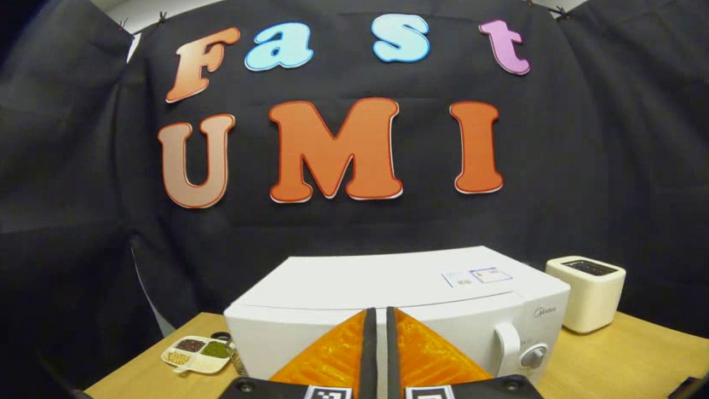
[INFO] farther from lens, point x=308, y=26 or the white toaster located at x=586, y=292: Point x=308, y=26.
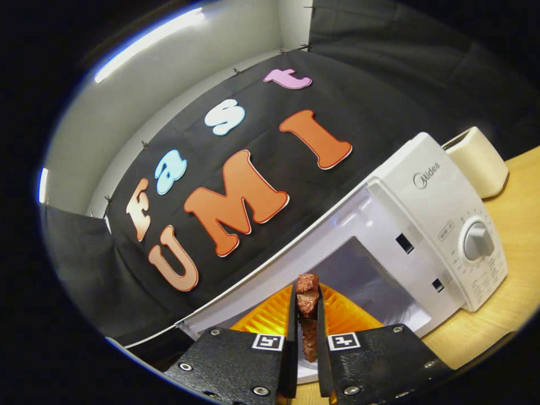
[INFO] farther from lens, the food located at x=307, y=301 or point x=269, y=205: Point x=269, y=205.
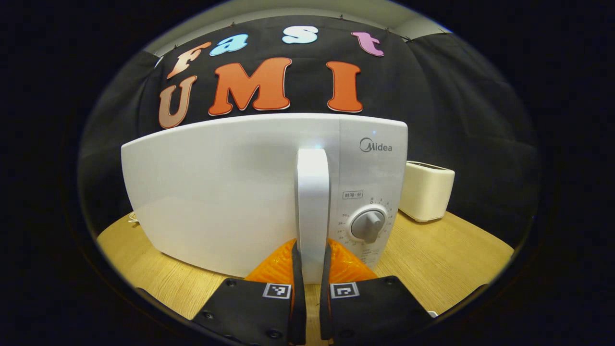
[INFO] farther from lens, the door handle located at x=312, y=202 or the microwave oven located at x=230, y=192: The microwave oven.
